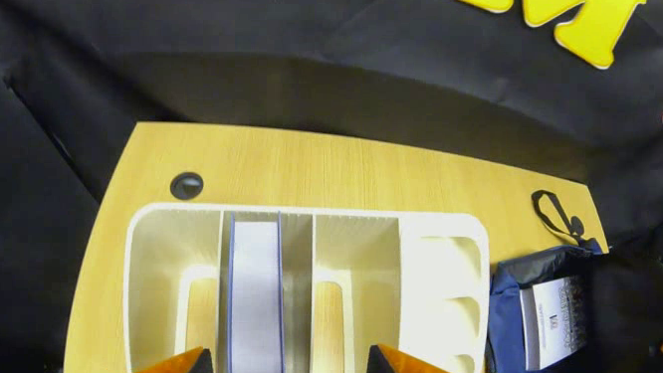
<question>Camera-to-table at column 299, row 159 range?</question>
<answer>~520 mm.</answer>
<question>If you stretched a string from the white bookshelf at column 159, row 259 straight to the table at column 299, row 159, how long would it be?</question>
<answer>~299 mm.</answer>
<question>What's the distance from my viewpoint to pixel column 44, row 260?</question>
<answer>~503 mm.</answer>
